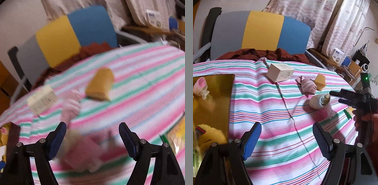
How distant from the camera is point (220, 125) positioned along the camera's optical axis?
0.510ft

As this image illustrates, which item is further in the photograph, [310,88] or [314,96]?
[310,88]

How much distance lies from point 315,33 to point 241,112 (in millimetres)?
1362

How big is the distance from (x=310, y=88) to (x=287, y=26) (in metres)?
0.858

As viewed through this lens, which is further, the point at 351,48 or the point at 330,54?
the point at 351,48

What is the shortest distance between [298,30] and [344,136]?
1.076 metres

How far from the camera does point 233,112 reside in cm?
18.8

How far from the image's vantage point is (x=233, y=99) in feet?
0.704

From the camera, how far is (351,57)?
168.1cm

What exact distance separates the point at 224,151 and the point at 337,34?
151.4cm

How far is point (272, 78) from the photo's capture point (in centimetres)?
30.5

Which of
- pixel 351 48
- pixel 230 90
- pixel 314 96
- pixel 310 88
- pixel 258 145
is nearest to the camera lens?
pixel 258 145

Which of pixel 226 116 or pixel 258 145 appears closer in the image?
pixel 258 145

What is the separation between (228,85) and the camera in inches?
8.98

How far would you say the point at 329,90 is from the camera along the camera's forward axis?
450 millimetres

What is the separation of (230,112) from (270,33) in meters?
0.876

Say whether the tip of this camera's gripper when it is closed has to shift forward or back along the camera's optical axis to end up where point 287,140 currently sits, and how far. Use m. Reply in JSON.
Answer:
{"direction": "forward", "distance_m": 0.050}

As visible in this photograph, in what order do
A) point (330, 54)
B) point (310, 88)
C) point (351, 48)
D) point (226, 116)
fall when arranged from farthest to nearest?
point (351, 48) → point (330, 54) → point (310, 88) → point (226, 116)

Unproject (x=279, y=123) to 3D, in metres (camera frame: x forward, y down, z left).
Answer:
(0.206, 0.076, 0.015)

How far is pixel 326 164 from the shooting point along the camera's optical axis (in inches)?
5.82

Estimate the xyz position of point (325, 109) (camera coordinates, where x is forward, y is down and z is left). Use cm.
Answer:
(26.2, 5.5, -13.0)

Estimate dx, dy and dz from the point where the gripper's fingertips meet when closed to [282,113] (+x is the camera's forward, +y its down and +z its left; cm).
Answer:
(10.5, 1.2, 1.0)

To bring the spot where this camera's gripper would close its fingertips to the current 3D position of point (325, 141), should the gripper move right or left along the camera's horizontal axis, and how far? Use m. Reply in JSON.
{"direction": "right", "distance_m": 0.038}

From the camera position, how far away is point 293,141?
0.180 meters

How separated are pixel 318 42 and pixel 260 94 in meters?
1.319

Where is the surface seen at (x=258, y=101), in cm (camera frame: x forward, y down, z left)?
(25.0, 2.6, 7.9)

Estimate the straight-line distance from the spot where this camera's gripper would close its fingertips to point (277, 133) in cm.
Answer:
7.9
